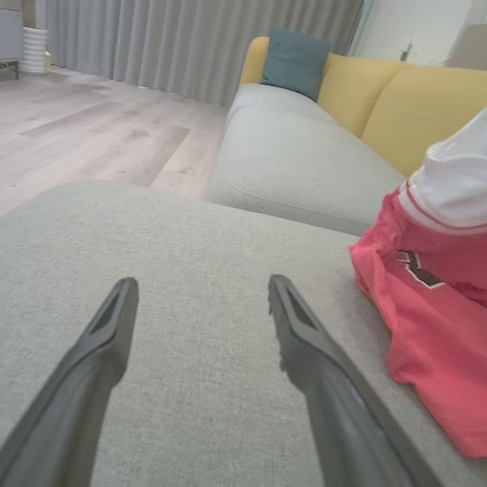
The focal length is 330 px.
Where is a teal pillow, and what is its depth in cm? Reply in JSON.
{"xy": [296, 59], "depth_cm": 240.7}
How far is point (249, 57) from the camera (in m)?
2.54
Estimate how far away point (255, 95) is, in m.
1.86
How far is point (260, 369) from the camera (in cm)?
24.1
